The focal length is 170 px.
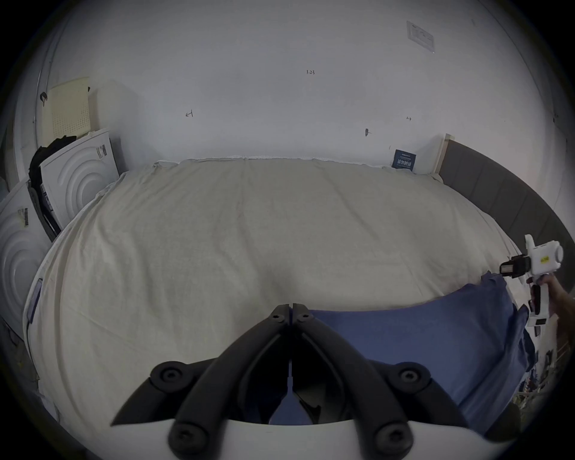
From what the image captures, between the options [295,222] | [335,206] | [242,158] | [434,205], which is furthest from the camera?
[242,158]

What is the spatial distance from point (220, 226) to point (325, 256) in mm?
224

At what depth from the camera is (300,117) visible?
2.471ft

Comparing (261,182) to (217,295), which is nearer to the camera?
(217,295)

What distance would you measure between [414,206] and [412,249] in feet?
0.822

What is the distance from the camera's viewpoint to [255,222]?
0.367 metres

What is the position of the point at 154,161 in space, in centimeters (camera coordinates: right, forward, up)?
(-88.3, 85.1, 45.8)

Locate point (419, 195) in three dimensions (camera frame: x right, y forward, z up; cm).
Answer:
(54.6, 56.1, 14.7)

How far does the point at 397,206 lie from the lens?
46.9 centimetres

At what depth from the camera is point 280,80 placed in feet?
2.052

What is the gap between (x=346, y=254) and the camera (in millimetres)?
308

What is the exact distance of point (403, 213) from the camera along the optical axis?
0.441 metres

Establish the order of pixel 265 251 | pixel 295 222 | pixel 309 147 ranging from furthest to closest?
pixel 309 147
pixel 295 222
pixel 265 251

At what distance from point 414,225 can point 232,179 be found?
58.7 cm

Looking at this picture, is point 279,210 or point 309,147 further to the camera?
point 309,147

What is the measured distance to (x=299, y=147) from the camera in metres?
0.856

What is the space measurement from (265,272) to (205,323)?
0.123m

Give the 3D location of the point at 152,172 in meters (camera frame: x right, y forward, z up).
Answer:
(-0.658, 0.633, 0.283)

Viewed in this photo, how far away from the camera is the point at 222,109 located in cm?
70.5

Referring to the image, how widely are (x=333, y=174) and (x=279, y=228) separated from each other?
41.1 centimetres

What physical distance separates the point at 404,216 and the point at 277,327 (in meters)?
0.502

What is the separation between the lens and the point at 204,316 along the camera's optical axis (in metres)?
0.202

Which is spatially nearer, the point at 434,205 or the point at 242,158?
the point at 434,205
